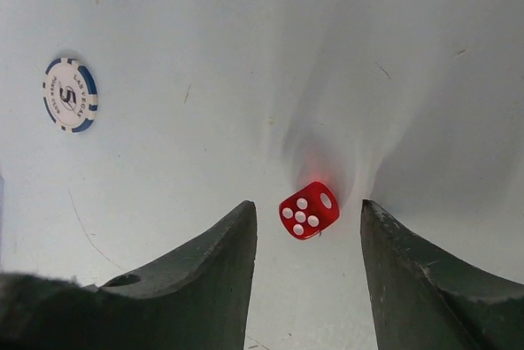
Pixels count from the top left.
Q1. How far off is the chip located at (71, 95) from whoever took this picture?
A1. 20.2 centimetres

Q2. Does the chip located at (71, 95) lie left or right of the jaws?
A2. Left

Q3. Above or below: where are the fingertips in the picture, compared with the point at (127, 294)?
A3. Above

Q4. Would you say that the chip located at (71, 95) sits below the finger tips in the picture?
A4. No

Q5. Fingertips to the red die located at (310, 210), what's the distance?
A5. 0.6 centimetres

